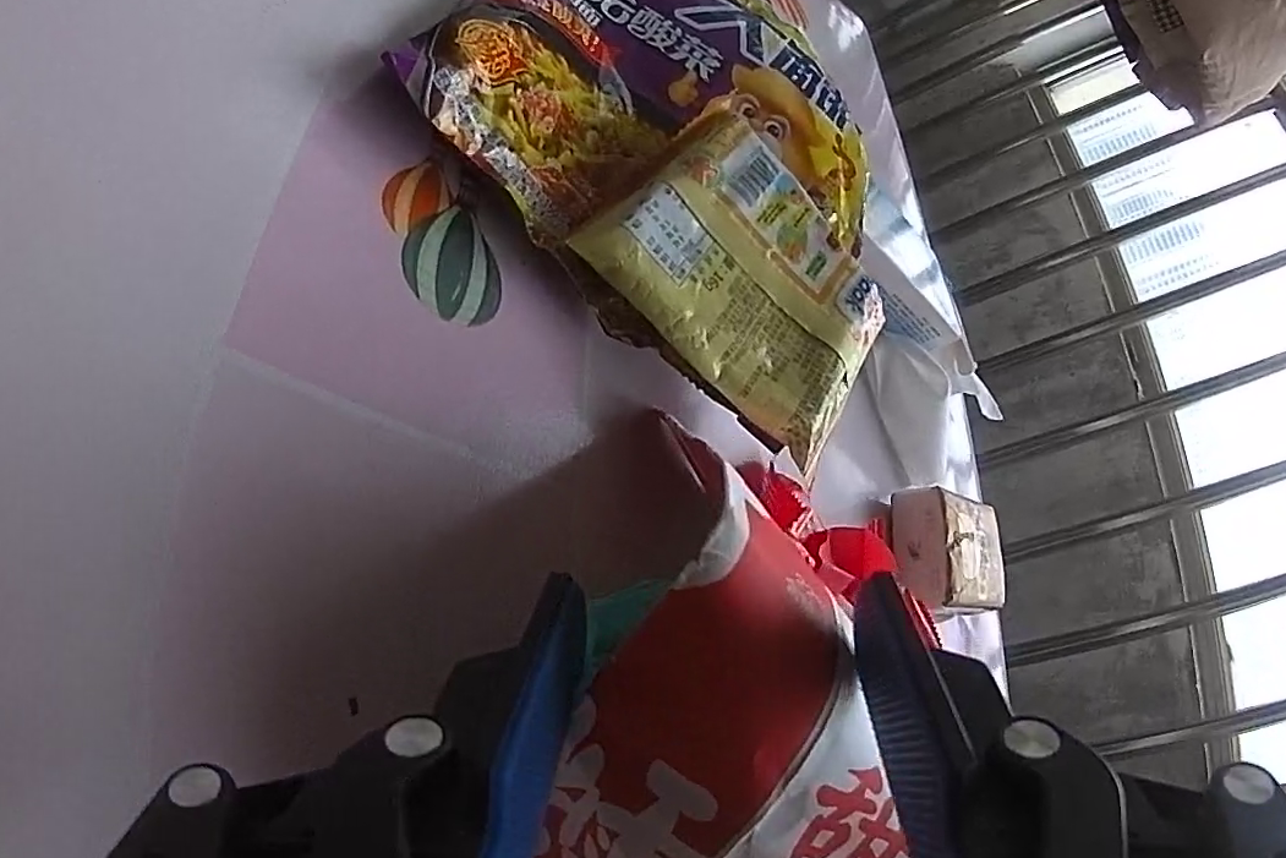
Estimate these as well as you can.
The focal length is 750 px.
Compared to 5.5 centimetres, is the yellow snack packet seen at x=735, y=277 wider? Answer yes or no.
yes
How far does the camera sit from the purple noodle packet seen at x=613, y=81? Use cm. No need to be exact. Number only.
24
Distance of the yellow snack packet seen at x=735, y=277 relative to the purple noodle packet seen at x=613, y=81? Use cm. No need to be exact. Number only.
9
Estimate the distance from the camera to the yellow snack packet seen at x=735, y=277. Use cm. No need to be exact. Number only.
22
